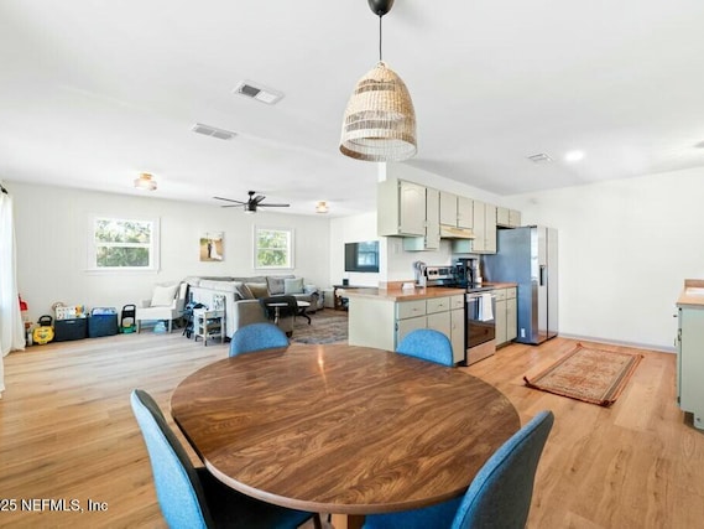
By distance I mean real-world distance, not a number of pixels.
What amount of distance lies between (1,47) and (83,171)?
309 cm

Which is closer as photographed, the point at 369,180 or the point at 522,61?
the point at 522,61

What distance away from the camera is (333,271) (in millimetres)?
9099

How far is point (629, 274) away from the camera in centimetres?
454

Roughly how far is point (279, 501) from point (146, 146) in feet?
13.1

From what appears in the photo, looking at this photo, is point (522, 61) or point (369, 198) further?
point (369, 198)

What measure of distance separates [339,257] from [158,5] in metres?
7.37

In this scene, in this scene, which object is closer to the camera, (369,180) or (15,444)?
(15,444)

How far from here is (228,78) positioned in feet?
7.46

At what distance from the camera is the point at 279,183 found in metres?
5.27

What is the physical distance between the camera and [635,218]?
4.49 meters

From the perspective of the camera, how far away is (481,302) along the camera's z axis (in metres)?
3.97

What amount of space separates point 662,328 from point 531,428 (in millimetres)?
5211

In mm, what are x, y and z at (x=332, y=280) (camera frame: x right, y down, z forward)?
(-530, 443, 9131)

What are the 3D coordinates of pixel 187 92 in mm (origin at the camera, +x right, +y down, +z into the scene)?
(-1203, -1264, 2466)

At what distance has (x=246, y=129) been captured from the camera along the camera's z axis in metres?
3.15

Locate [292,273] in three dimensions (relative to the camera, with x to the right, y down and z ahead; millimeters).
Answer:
(-1500, 219, 8468)

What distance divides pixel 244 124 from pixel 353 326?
2224mm

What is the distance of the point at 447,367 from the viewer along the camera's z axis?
161 cm

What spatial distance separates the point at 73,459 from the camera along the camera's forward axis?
2181mm

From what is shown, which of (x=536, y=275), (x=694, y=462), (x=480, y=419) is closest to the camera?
(x=480, y=419)

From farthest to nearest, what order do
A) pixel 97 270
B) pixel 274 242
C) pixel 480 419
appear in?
pixel 274 242
pixel 97 270
pixel 480 419

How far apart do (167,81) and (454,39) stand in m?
1.91
